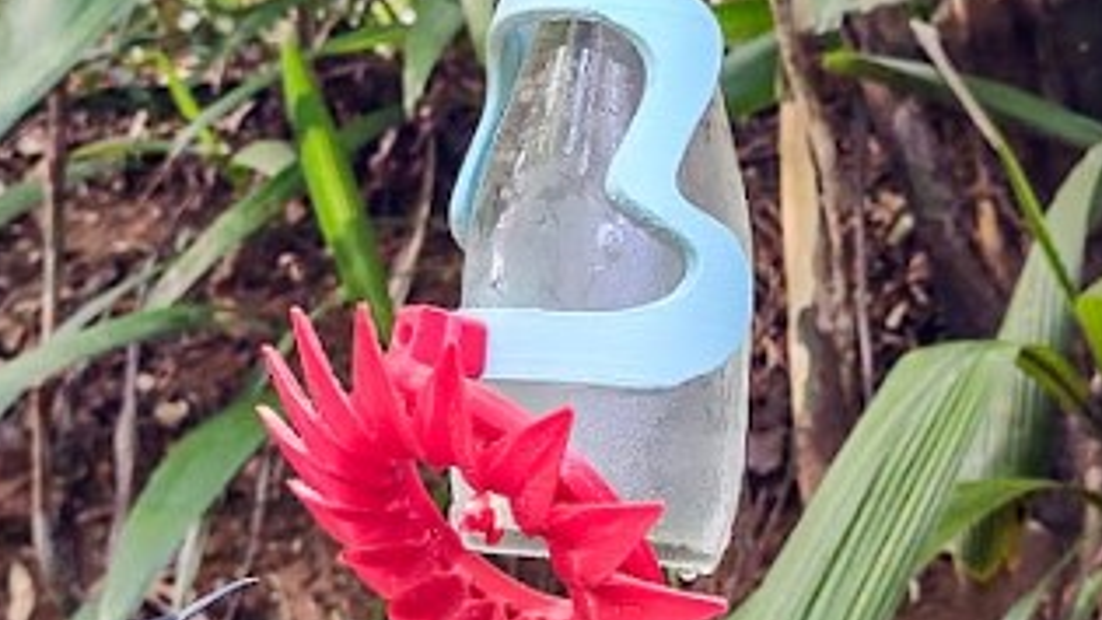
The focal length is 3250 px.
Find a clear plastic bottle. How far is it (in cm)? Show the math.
Pixel: (610, 271)
Opposite edges: (540, 26), (687, 572)
Apparent size = sqrt((687 - 540)^2 + (572 - 26)^2) = 565 px
Physical size ≈ 11.2 cm
Depth = focal length * physical size / apparent size = 3250 * 11.2 / 565 = 64.4 cm
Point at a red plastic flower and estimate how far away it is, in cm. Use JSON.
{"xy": [460, 586], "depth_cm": 58.3}
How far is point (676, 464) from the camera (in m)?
0.65
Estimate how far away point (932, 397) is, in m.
0.83
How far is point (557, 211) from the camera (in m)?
0.64
